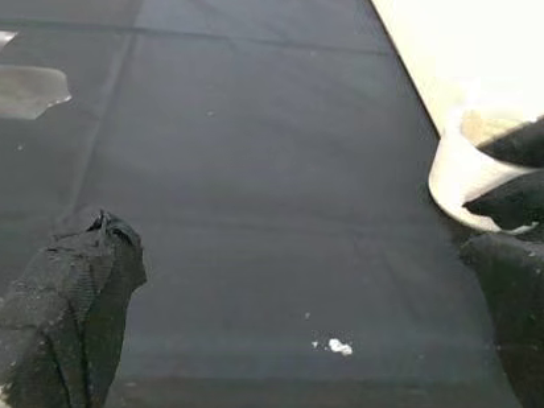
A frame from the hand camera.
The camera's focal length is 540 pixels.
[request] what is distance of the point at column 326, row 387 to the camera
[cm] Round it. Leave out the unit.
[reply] 17
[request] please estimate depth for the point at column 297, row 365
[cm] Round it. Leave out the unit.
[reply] 18
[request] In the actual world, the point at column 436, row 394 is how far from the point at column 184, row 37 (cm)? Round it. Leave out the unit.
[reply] 27
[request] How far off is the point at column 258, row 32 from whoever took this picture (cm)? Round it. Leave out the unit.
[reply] 37
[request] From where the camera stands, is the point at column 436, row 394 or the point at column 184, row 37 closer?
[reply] point at column 436, row 394
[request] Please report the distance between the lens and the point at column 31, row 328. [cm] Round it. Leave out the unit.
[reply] 7
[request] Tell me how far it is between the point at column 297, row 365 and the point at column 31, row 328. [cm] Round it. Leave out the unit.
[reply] 12
